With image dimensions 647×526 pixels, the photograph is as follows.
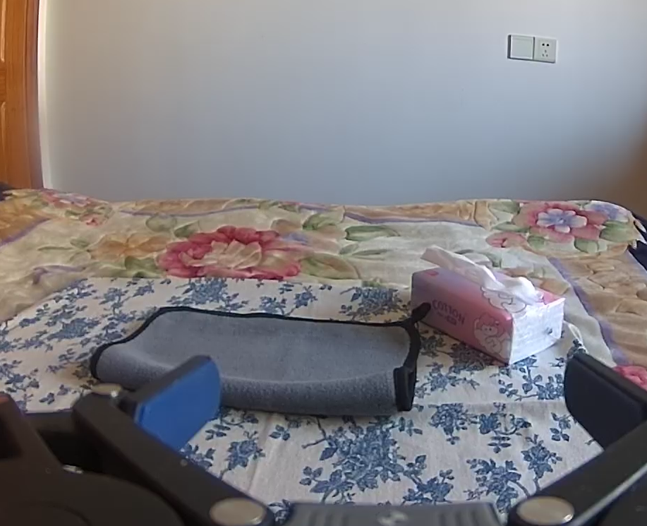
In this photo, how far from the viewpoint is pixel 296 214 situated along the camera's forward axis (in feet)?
3.367

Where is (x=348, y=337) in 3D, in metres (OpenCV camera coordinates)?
(0.025, 0.076, 0.528)

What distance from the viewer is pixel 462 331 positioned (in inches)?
20.45

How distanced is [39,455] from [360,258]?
0.779m

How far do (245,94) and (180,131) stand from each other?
11.03 inches

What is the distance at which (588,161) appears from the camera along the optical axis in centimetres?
161.3

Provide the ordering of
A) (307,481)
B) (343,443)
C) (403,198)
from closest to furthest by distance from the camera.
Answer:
(307,481) < (343,443) < (403,198)

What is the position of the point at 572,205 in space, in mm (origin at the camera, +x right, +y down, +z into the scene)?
(514, -118, 993)

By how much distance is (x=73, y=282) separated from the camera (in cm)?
72.9

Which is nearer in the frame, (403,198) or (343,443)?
(343,443)

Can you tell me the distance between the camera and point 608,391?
0.310 ft

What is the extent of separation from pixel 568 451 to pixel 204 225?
0.790 meters

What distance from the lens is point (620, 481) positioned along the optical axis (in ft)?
0.189

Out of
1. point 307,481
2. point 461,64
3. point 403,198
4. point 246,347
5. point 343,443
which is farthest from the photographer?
point 403,198

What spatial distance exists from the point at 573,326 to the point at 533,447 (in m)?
0.222

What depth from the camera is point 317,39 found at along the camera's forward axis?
163.9 cm

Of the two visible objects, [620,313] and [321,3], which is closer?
[620,313]

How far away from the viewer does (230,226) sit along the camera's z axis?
3.225ft

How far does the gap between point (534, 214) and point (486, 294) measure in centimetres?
55.2

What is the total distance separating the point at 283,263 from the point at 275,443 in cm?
46.8

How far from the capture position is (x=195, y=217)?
1.031m

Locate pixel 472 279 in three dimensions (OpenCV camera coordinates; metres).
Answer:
(0.145, 0.017, 0.499)

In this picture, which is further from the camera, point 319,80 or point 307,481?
point 319,80
